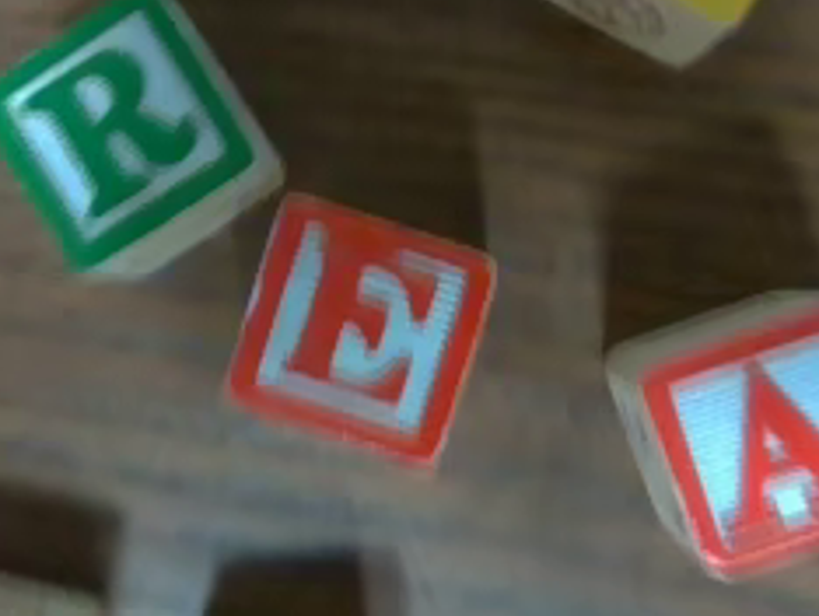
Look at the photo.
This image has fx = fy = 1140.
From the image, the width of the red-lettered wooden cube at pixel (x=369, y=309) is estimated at 3.0 centimetres.
